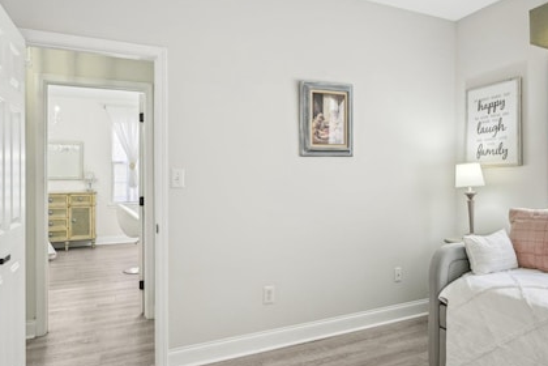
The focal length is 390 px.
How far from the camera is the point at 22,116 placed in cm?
221

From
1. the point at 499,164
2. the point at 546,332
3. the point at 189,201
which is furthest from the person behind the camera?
the point at 499,164

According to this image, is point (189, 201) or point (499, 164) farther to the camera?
point (499, 164)

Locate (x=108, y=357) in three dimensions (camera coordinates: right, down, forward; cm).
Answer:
(-115, 122, 278)

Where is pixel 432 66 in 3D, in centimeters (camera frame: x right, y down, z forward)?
(148, -109, 352)

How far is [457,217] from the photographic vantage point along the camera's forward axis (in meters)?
3.61

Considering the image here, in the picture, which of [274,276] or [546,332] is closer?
[546,332]

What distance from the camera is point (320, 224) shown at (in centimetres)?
305

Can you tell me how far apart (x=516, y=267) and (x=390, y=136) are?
144 cm

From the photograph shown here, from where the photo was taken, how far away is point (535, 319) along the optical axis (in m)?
1.80

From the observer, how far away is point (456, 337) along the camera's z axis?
220 centimetres

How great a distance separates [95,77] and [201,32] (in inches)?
49.5

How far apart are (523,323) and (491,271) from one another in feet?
1.42

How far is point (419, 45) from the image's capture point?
11.3ft

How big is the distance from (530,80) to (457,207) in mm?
1266

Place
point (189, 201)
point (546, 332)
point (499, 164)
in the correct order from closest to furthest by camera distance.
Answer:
1. point (546, 332)
2. point (189, 201)
3. point (499, 164)

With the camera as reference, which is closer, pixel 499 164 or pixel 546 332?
pixel 546 332

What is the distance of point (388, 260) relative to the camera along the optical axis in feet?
10.9

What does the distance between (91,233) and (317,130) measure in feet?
17.9

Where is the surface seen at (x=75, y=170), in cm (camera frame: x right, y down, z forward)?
(-361, -23, 724)

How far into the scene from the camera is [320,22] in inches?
119

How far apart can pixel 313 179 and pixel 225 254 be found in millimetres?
887

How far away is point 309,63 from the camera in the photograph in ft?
9.83
